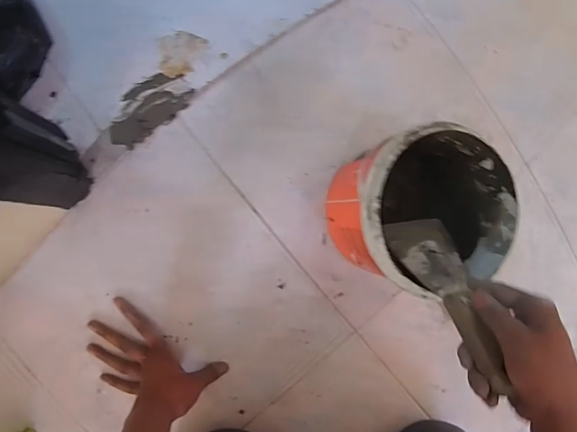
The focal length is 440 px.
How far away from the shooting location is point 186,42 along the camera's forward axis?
1.768 feet

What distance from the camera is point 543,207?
0.655 meters

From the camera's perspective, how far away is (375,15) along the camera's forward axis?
1.970 ft

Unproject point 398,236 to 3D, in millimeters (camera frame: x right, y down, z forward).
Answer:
(105, 19, 407)

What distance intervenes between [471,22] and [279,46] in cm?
32.9

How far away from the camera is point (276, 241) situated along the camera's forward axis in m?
0.578

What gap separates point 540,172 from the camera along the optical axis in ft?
2.154

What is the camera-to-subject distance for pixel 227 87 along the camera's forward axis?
563mm

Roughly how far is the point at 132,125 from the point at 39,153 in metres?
0.188

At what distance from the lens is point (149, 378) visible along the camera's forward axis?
19.52 inches

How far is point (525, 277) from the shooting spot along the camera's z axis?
63.4cm

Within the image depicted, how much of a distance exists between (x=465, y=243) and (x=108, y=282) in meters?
0.463

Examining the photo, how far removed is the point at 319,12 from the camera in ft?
1.903

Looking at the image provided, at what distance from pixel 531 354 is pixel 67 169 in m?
0.479

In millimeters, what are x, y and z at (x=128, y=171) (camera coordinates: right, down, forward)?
(-207, -61, 539)

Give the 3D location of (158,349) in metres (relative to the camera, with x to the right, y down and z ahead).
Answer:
(-0.169, 0.168, 0.523)
